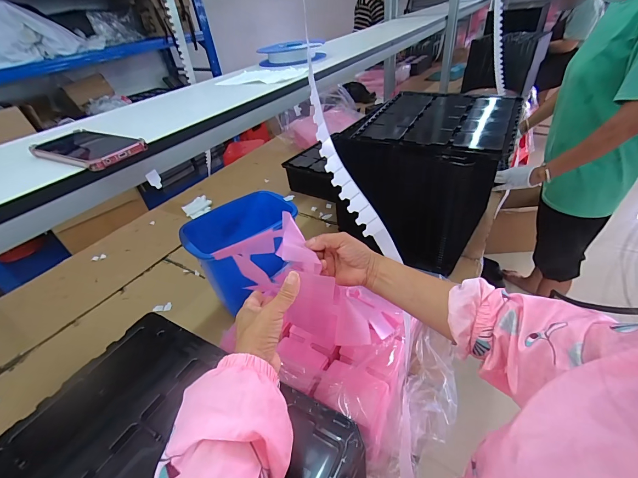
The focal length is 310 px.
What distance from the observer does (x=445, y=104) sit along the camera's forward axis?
830 millimetres

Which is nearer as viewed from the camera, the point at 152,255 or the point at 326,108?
the point at 152,255

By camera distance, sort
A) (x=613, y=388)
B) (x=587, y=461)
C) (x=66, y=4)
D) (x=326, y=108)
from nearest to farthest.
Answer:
(x=587, y=461), (x=613, y=388), (x=326, y=108), (x=66, y=4)

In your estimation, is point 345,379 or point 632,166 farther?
point 632,166

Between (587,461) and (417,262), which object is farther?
(417,262)

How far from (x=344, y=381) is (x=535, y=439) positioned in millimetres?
291

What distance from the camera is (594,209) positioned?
1.027m

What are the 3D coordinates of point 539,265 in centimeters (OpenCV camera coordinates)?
(90.8, 10.6, 126.6)

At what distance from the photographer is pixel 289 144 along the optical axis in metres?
1.590

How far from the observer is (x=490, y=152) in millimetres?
616

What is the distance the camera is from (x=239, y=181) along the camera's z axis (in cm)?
147.8

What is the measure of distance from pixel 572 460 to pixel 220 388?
0.788 feet

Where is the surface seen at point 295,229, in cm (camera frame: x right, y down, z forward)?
(-3.3, -1.3, 43.0)

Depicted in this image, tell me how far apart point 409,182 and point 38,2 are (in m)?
2.577

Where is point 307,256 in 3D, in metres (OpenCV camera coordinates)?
(-0.015, 0.023, 0.405)

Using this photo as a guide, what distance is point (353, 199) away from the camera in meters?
0.399

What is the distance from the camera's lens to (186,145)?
19.51 inches

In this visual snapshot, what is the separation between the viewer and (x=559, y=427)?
0.695ft

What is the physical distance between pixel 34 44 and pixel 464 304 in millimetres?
2439

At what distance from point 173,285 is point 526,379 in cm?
87.6

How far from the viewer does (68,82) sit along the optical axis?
6.686 ft

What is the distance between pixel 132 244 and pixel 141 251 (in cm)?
7.5

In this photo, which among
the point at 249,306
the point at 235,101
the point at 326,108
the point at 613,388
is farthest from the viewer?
the point at 326,108
